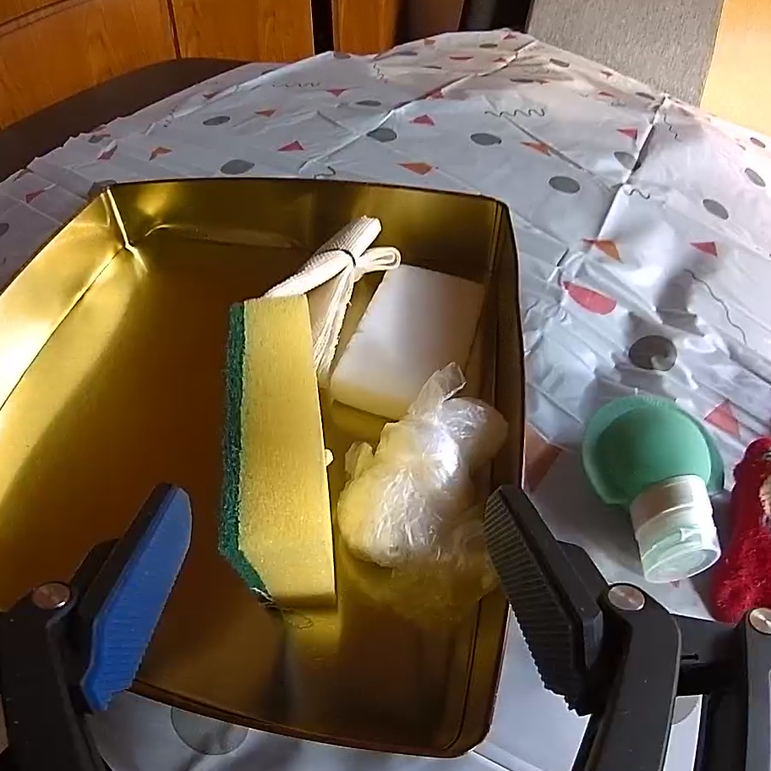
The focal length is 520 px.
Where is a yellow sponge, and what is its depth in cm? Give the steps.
Location: (276, 500)
Endpoints: (224, 456), (325, 450)
Size in pixels = sqrt((325 - 224)^2 + (456 - 450)^2) = 101 px
Physical size ≈ 3.0 cm
Depth = focal length * physical size / size in pixels = 520 * 3.0 / 101 = 15.4 cm
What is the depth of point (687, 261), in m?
0.331
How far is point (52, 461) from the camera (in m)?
0.239
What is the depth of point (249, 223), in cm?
34.0
